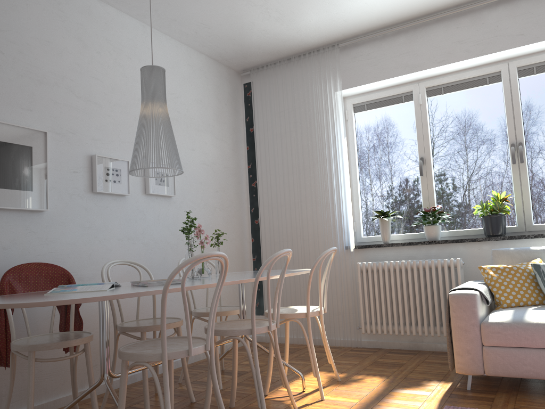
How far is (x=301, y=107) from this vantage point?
4.71 meters

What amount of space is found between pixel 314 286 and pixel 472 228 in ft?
5.02

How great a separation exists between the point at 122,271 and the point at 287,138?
213cm

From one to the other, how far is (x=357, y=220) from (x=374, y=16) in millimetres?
1877

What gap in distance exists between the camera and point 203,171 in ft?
14.8

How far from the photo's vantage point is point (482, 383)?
3.01 m

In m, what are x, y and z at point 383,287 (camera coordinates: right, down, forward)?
(0.96, 0.64, 4.07)

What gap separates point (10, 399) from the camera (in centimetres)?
250

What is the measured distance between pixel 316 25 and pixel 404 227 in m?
2.02

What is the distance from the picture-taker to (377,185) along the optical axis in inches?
182

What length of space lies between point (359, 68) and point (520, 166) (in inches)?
66.3

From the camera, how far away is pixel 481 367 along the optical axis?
9.22ft

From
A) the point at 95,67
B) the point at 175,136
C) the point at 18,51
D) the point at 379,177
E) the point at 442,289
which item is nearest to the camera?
the point at 18,51

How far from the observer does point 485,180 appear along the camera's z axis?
13.5 feet

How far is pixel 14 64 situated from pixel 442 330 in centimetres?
366

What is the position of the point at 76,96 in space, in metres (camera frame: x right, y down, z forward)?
(-1.39, -0.83, 3.36)

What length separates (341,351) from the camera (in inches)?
166

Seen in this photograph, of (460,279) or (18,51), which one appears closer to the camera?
(18,51)

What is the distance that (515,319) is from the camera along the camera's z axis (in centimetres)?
275

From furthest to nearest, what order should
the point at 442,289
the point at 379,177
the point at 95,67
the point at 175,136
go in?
the point at 379,177 > the point at 175,136 > the point at 442,289 > the point at 95,67

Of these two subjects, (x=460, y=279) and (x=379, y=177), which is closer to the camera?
(x=460, y=279)

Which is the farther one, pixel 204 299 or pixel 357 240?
pixel 357 240

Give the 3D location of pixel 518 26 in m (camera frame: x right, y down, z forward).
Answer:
(1.99, -1.51, 3.82)
